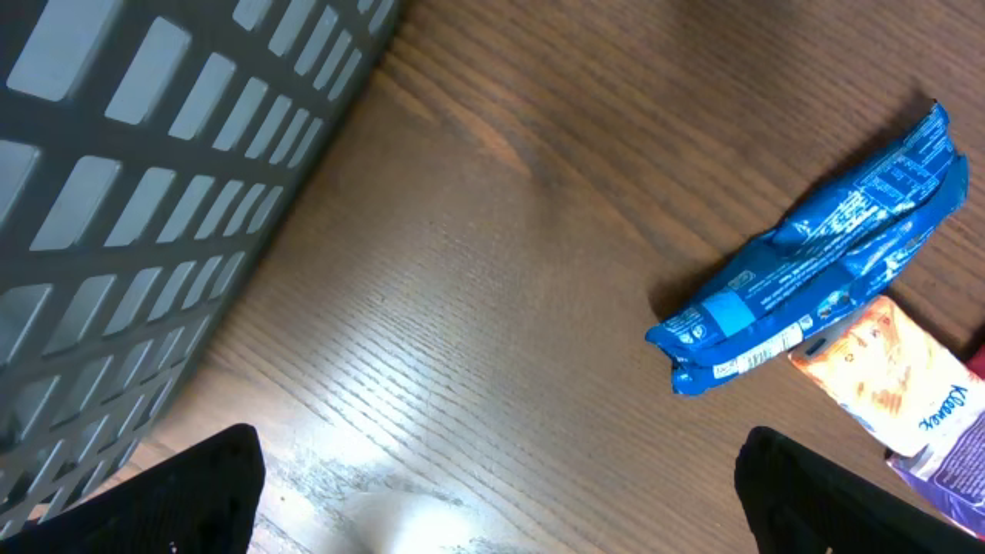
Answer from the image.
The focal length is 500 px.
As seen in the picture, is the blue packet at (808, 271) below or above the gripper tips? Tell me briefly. In the picture, the blue packet at (808, 271) is above the gripper tips.
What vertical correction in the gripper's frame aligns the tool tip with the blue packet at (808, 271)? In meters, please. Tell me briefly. It's 0.037 meters down.
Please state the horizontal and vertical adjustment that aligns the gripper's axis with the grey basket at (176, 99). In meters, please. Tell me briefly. Correction is 0.085 meters left and 0.057 meters up.
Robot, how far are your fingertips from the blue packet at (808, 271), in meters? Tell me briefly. Looks like 0.230 meters.
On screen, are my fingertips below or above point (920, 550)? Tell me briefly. The fingertips appear above point (920, 550) in the image.
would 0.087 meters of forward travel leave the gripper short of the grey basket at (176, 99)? Nope.
